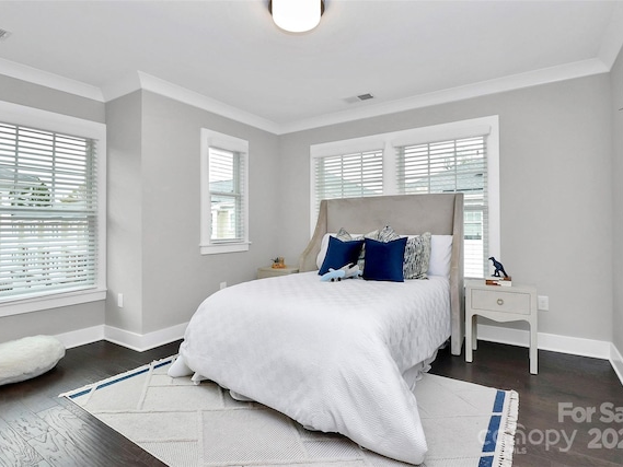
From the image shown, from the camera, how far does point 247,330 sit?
84.3 inches

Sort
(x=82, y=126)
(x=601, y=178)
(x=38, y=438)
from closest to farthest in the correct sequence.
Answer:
1. (x=38, y=438)
2. (x=601, y=178)
3. (x=82, y=126)

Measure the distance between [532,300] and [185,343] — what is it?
257 cm

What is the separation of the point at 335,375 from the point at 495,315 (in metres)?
1.71

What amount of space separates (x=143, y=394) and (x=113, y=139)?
97.8 inches

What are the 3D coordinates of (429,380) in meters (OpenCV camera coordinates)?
(0.84, 1.05, 2.53)

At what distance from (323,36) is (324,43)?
0.09m

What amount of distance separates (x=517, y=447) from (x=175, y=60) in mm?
3536

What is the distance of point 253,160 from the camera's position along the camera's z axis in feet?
14.9

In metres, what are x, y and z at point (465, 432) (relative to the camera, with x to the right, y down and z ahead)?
(0.82, 1.05, 1.87)

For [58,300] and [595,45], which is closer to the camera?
[595,45]

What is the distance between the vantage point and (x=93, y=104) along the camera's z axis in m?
3.59

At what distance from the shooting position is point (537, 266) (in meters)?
3.20

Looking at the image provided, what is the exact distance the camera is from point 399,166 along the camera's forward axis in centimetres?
400

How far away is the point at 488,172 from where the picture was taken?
343 cm

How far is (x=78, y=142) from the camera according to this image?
3.52 meters

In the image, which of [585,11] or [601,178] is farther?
[601,178]

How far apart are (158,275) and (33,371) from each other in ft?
3.78

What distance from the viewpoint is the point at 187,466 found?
165 cm

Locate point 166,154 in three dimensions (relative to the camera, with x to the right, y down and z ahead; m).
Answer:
(-1.41, -0.77, 3.54)

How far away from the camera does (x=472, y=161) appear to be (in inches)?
139

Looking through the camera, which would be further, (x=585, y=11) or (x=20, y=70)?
(x=20, y=70)

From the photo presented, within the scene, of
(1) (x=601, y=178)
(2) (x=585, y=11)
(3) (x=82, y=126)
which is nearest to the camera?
(2) (x=585, y=11)
